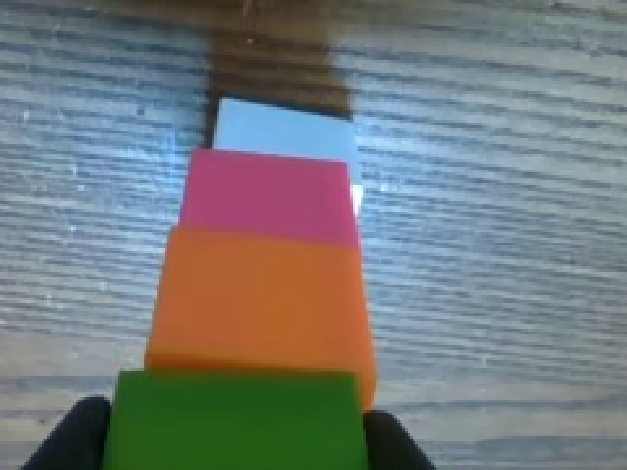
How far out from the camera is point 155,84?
158mm

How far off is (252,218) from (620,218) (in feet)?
0.304

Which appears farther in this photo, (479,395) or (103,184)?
(479,395)

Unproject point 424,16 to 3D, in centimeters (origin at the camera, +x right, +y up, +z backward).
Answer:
(1.9, 3.9, -15.4)

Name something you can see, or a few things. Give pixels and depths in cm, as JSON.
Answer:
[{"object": "green cube", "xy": [231, 463], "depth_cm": 8.2}, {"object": "orange cube", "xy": [262, 309], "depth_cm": 10.1}]

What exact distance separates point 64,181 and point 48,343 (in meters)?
0.043

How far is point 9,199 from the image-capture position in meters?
0.170

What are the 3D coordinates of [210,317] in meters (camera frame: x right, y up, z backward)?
(-0.012, -0.009, -0.099)

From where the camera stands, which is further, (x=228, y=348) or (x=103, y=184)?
(x=103, y=184)

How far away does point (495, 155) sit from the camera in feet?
0.555

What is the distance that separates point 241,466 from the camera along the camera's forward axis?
8.2cm

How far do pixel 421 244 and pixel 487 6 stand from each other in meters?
0.051

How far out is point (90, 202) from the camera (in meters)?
0.171

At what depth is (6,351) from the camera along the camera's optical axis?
191 mm

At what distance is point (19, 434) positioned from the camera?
205 mm

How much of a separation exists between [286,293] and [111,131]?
0.242ft

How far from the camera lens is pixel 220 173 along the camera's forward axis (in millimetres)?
126

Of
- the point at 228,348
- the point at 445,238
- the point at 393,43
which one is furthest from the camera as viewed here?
the point at 445,238
